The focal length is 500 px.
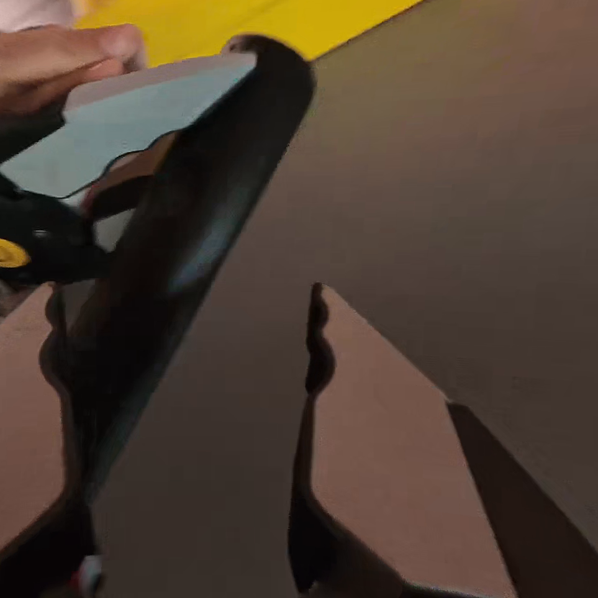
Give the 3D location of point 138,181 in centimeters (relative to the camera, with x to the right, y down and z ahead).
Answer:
(-7.0, -5.0, 20.7)

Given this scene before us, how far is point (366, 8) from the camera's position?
35.5 centimetres

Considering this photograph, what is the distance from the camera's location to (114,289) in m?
0.16

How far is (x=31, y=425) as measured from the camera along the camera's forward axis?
0.07m

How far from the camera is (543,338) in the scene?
23.1cm

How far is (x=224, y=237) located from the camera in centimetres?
16.1

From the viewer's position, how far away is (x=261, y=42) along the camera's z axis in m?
0.17

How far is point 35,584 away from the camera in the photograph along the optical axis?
0.194ft

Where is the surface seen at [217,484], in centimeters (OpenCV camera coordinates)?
(-4.0, 8.6, 22.1)

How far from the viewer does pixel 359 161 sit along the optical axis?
12.11 inches

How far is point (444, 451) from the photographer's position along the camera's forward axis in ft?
0.28
